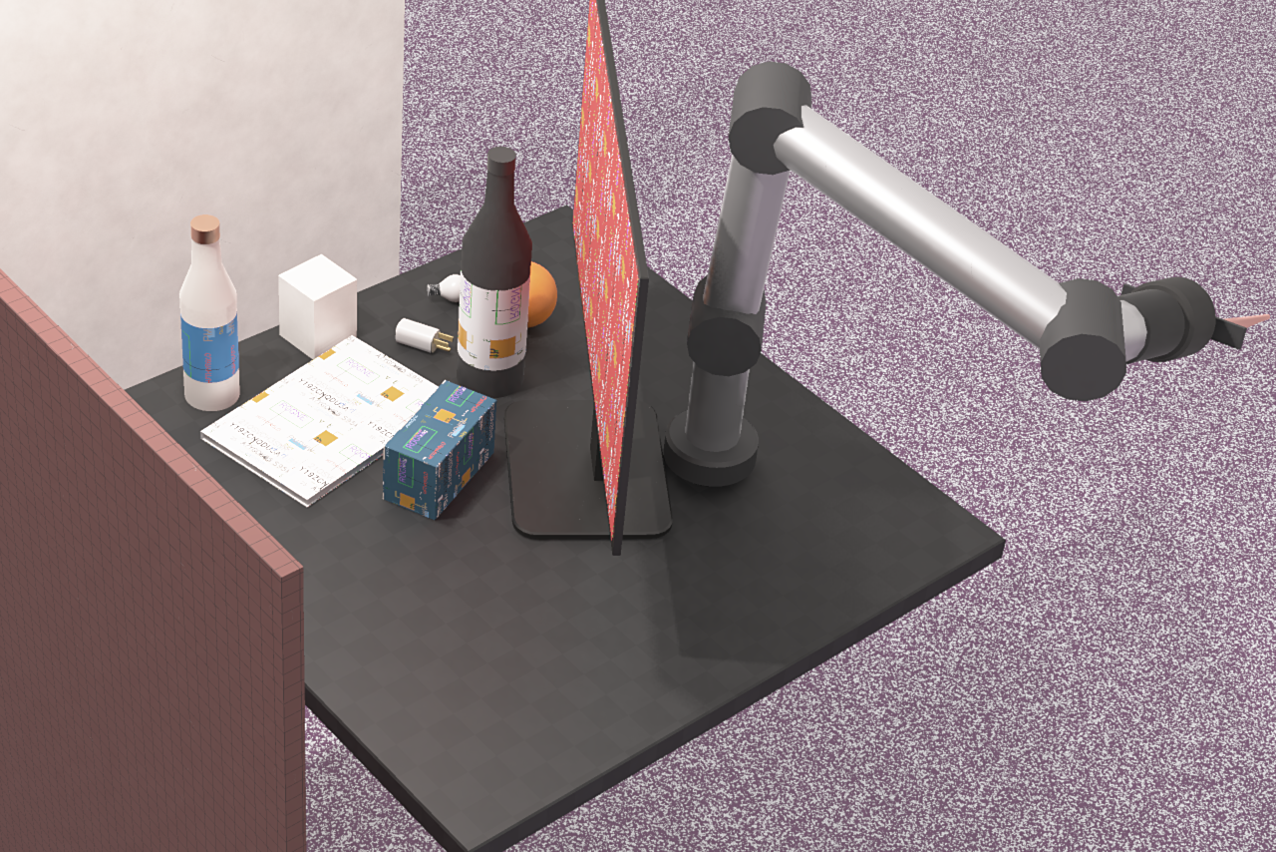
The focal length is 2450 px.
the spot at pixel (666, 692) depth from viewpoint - 2.42 m
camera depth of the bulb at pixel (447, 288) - 2.85 m
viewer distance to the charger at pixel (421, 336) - 2.78 m
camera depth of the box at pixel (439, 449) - 2.55 m
